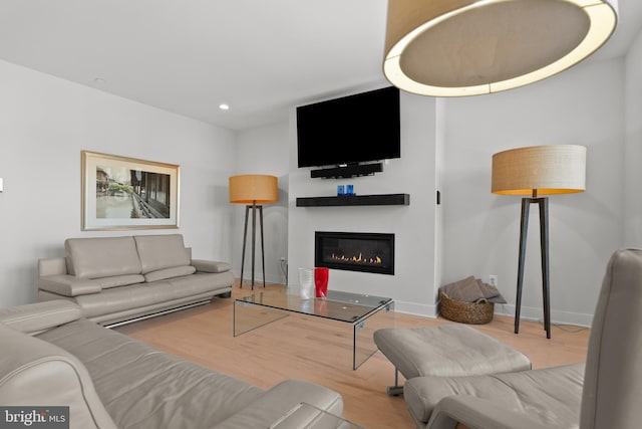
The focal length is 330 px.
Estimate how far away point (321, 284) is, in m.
2.78
